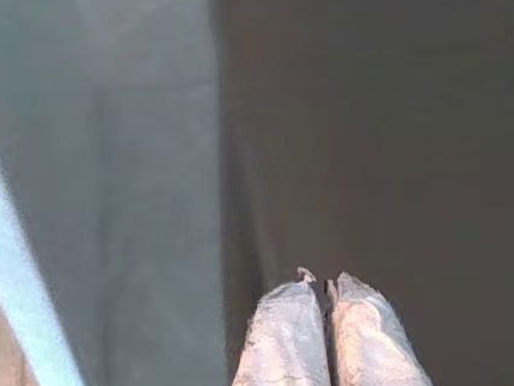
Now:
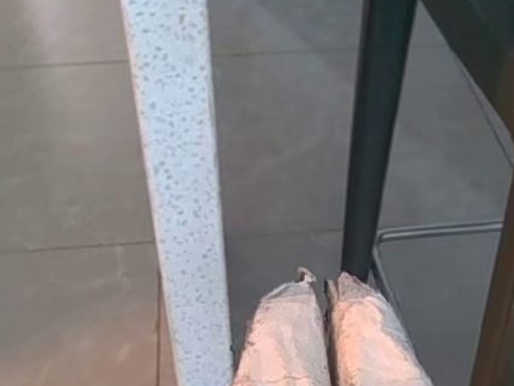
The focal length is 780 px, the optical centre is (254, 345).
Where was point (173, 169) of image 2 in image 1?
out of view
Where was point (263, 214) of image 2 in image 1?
[139, 65]
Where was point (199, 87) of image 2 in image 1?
out of view
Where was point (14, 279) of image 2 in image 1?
out of view
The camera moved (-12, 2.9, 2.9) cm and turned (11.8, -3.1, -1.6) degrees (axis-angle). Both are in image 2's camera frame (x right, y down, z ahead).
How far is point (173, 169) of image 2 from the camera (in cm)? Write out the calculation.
Match in image 1: out of view, so can't triangulate
Estimated depth ≈ 42.6 cm
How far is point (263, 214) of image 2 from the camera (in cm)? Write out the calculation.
Match in image 1: (139, 65)
Lens distortion: small
With the camera's turn undone = (139, 65) rotated by (-11.8, 3.1, 1.6) degrees = (192, 235)
Shift in x = 192 − 263 = -71 px
Pixels from centre = 192 − 254 = -62 px
Depth = (focal length × move right − pixels from centre × move ahead) / shift = (780 × (-12) − (-62) × 2.9) / (-71) = (-9360 − (-179.8)) / (-71) = -9180.2 / (-71) = 129.3 cm
